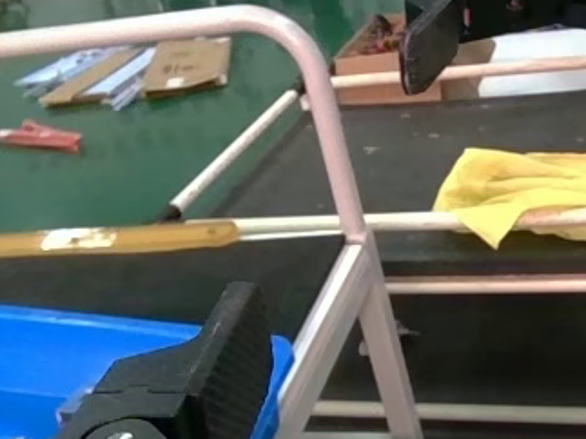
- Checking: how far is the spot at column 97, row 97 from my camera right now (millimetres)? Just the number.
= 5079
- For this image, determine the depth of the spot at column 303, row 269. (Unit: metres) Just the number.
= 0.784
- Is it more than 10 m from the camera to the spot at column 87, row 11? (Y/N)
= N
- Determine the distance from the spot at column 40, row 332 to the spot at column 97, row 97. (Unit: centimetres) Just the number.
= 462.5
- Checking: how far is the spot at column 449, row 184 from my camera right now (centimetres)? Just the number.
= 123.4
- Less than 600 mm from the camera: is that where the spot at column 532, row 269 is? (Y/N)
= N
